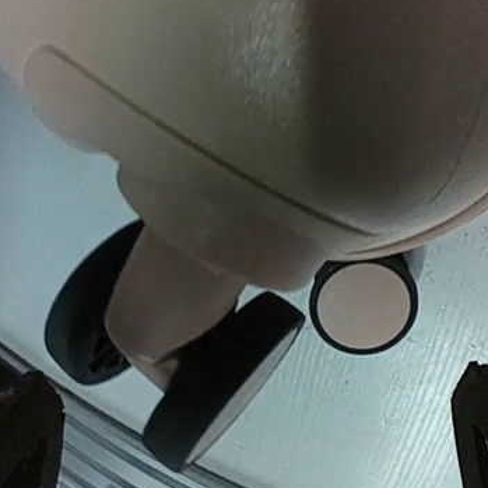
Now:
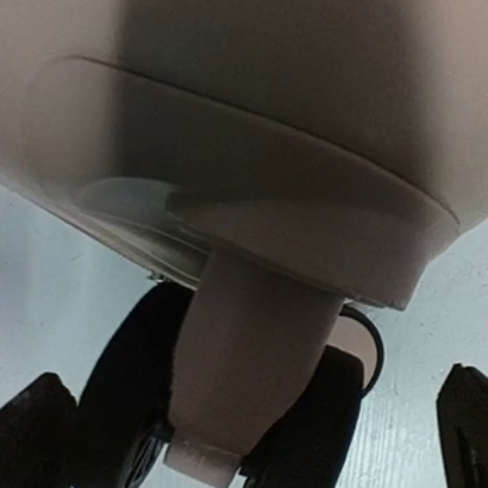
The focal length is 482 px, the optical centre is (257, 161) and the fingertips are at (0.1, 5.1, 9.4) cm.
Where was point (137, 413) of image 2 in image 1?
[94, 315]
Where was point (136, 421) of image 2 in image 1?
[93, 321]
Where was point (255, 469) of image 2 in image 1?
[183, 371]
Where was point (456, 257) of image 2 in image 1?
out of view
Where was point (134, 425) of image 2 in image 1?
[93, 324]
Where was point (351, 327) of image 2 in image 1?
[380, 278]
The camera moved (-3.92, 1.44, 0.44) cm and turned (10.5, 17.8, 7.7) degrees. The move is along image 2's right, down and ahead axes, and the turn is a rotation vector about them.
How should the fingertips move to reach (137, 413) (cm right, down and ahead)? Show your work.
Match in image 1: (94, 315)
Lens distortion: large, but it has little effect on this depth
With the camera's turn undone = (94, 315) rotated by (-10.5, -17.8, -7.7) degrees = (-89, 499)
Disparity in x = -89 - 137 = -226 px
Pixels from centre = -89 - 257 = -346 px
Depth = (focal length × move right - pixels from centre × move ahead) / disparity = (482 × (-3.92) - (-346) × 0.44) / (-226) = (-1889.44 - (-152.24)) / (-226) = -1737.2 / (-226) = 7.7 cm
Right of the camera ≈ -2.2 cm
Down from the camera ≈ 4.5 cm
From the fingertips = (right, down, depth) - fingertips = (-2.2, 4.5, 7.7) - (0.1, 5.1, 9.4) = (-2.3, -0.6, -1.7) cm
Would closing now pinch that exact spot? maybe
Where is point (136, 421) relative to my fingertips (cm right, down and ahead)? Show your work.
Match in image 1: (93, 321)
Lens distortion: large, but it has little effect on this depth
With the camera's turn undone = (93, 321) rotated by (-10.5, -17.8, -7.7) degrees = (-90, 508)
Disparity in x = -90 - 136 = -226 px
Pixels from centre = -90 - 257 = -347 px
Depth = (focal length × move right - pixels from centre × move ahead) / disparity = (482 × (-3.92) - (-347) × 0.44) / (-226) = (-1889.44 - (-152.68)) / (-226) = -1736.76 / (-226) = 7.7 cm
Right of the camera ≈ -2.2 cm
Down from the camera ≈ 4.7 cm
From the fingertips = (right, down, depth) - fingertips = (-2.2, 4.7, 7.7) - (0.1, 5.1, 9.4) = (-2.3, -0.4, -1.7) cm
Would closing now pinch that exact spot? maybe
